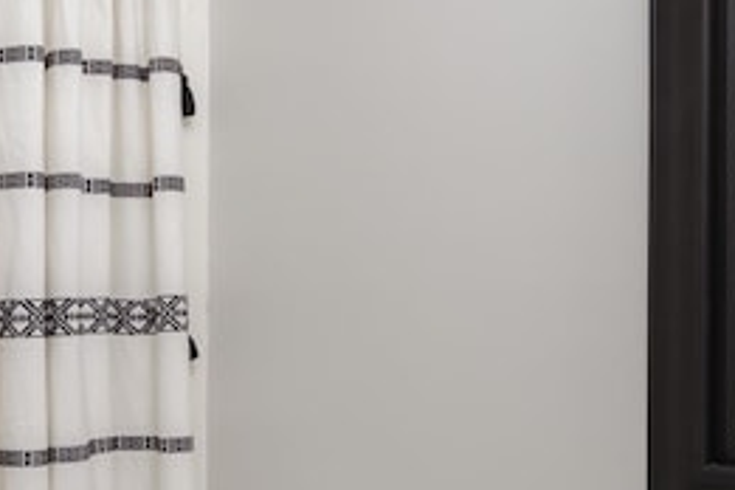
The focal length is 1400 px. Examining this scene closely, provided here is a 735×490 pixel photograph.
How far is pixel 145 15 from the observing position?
2.01 meters

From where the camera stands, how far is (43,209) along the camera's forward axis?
73.0 inches

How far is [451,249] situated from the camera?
5.81ft

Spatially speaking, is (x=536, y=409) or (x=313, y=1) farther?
(x=313, y=1)

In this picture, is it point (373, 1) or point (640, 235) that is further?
point (373, 1)

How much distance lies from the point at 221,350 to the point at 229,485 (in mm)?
207

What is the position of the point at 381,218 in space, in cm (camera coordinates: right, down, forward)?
(2, -4, 187)

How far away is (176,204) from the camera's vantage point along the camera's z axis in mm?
1977

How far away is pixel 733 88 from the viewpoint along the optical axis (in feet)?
4.89

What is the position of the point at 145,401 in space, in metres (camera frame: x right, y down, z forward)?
(-0.32, 0.22, 1.97)

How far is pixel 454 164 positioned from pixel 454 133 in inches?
1.5

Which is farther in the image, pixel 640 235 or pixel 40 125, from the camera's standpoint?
pixel 40 125

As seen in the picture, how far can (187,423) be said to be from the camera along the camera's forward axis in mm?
1971

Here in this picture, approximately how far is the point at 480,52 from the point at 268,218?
18.4 inches

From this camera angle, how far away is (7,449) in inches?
71.4

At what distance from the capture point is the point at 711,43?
1.49 m

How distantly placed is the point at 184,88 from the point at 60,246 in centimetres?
33

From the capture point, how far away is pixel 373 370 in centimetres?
188

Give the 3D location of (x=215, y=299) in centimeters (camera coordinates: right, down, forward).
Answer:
(-24, 9, 216)

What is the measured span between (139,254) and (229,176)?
0.78ft

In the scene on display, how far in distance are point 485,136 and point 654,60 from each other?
269mm
